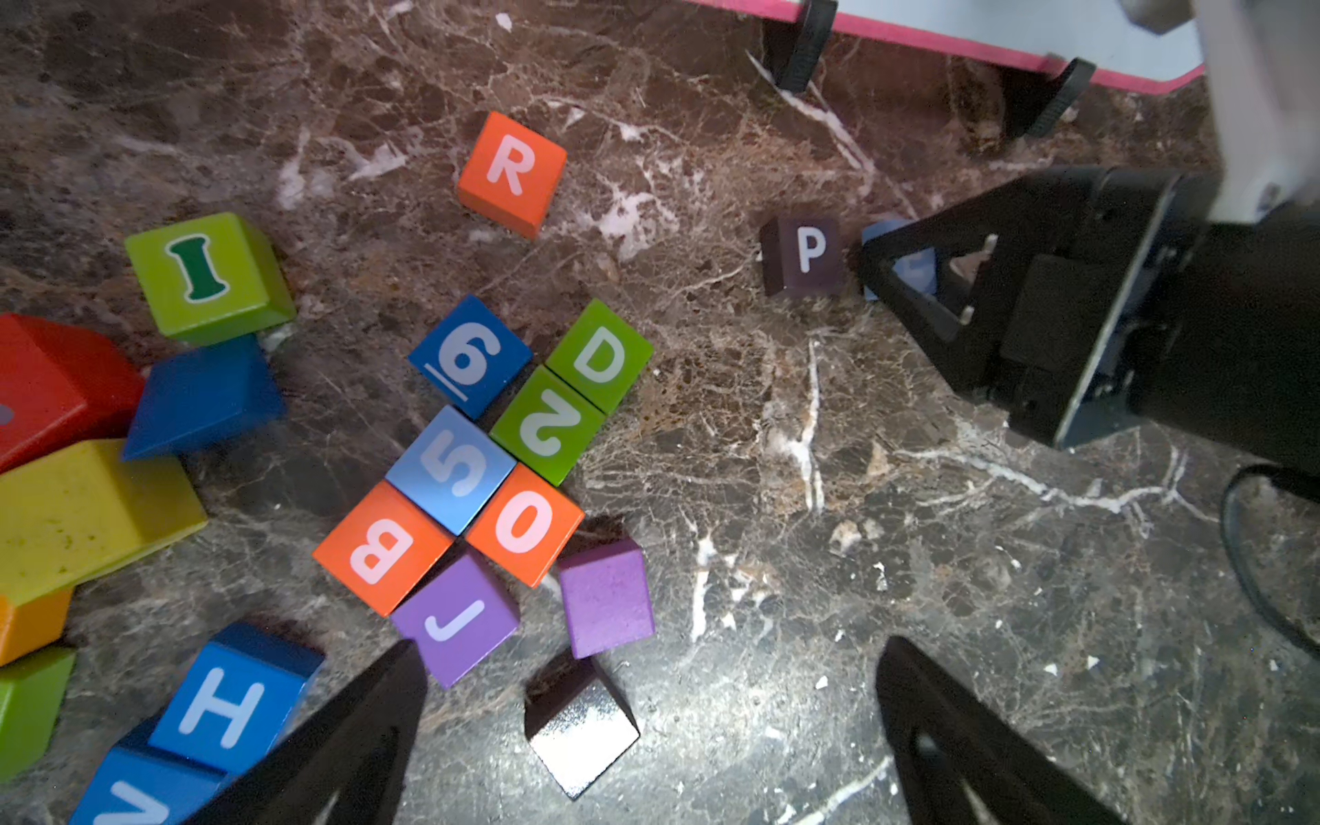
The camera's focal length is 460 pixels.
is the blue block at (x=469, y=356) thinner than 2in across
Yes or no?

Yes

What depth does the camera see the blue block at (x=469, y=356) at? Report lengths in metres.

About 0.157m

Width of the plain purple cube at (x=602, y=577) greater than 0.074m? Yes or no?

No

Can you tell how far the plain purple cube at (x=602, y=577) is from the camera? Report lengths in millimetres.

About 165mm

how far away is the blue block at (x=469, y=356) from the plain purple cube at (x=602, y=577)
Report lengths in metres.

About 0.085m

